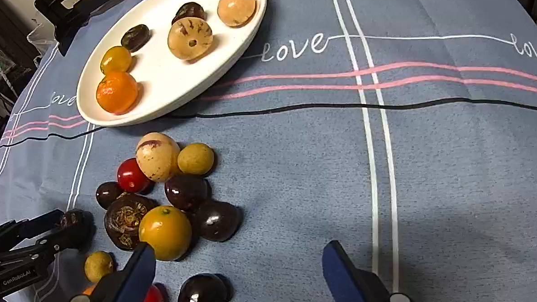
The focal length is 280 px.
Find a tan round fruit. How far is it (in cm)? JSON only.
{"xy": [157, 152], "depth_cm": 20.6}
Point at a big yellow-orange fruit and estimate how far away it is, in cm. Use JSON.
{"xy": [165, 228], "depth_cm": 17.4}
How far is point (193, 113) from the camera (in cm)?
25.0
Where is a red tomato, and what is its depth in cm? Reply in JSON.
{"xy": [131, 179], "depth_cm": 22.0}
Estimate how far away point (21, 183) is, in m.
0.336
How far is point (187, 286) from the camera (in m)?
0.164
